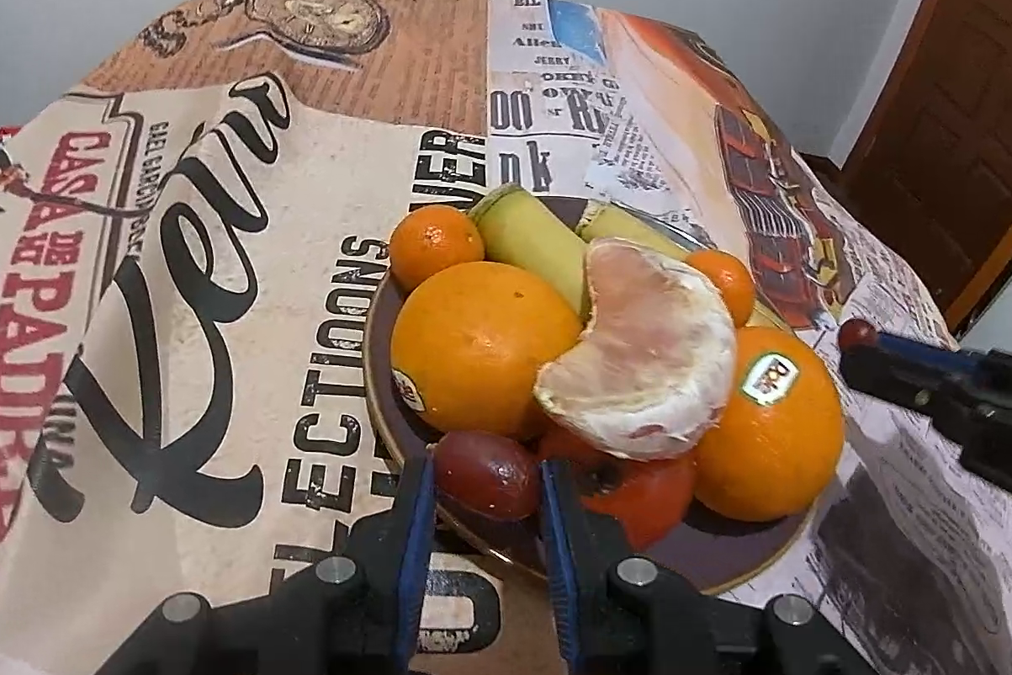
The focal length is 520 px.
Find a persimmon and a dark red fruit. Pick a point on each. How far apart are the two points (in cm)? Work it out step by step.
Persimmon: at (643, 498), depth ≈ 12.8 cm
Dark red fruit: at (487, 486), depth ≈ 11.5 cm
Gap in the image plane ≈ 4.2 cm
Depth gap = 12.8 − 11.5 = 1.3 cm
Distance = √(gap in the image plane² + depth gap²) = √(4.2² + 1.3²) = 4.4 cm
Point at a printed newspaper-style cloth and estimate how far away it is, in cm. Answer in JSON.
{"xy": [197, 305], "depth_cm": 18.5}
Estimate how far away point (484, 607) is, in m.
0.140
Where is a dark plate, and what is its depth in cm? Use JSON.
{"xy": [744, 549], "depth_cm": 15.0}
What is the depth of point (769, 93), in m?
1.484
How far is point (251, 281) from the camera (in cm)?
20.4
